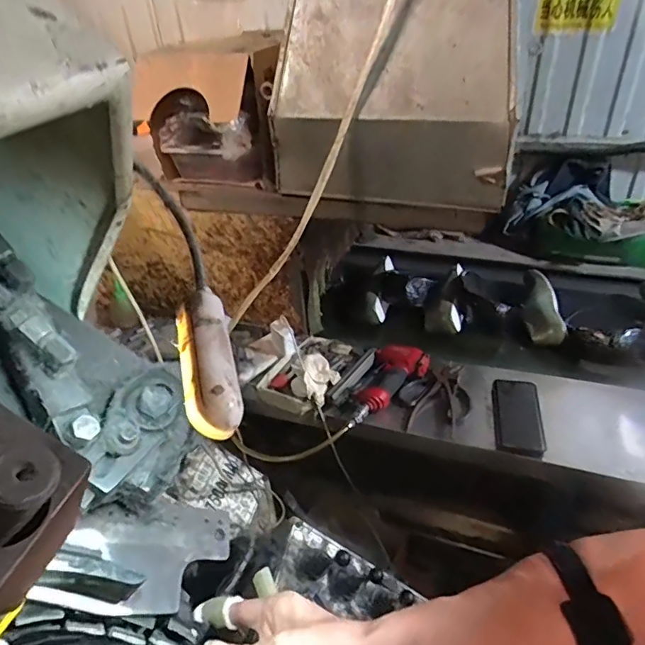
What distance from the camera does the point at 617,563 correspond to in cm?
37.4

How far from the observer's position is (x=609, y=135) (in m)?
1.25

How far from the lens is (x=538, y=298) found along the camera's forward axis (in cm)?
116.0

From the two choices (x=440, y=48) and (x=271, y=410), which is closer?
(x=440, y=48)

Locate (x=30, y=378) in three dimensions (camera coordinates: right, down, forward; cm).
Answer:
(-20.8, 4.0, 34.8)

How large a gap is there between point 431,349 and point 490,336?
0.14 m

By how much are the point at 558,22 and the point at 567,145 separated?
29.2 cm

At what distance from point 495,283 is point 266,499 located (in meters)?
0.76

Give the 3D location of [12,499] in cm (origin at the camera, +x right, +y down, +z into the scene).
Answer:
(-8.8, 5.0, 13.9)

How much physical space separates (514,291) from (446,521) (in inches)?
27.86

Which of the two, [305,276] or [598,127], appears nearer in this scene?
[305,276]

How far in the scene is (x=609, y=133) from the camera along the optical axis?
1.25 meters

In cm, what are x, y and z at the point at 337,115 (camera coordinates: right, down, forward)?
(2.5, -35.6, 83.9)

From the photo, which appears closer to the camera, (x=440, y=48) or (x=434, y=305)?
(x=440, y=48)

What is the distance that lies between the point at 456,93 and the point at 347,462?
3.178ft

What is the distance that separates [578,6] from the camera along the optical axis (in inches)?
48.64

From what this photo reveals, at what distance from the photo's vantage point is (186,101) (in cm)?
96.7

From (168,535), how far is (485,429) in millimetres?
657

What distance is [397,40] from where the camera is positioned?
80.6 centimetres

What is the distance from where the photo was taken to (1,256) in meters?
0.35

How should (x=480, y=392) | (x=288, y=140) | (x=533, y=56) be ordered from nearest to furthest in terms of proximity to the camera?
(x=288, y=140) < (x=480, y=392) < (x=533, y=56)

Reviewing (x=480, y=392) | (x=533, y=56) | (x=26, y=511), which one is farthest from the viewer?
(x=533, y=56)

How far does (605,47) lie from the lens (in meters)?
1.31
